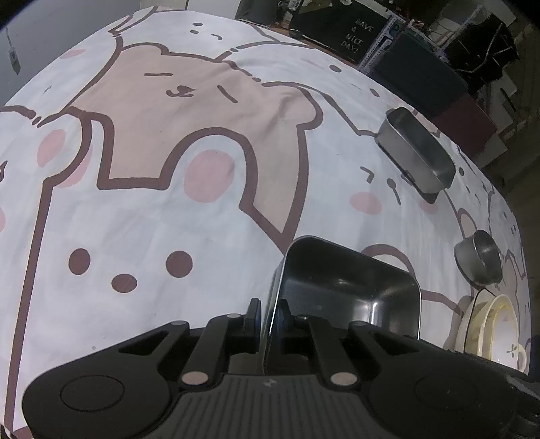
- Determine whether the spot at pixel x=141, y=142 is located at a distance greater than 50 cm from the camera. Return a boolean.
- false
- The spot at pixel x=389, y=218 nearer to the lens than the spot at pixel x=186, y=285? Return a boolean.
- false
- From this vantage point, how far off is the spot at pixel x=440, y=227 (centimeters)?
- roughly 31.7 cm
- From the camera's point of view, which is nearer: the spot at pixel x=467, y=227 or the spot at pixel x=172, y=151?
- the spot at pixel x=172, y=151
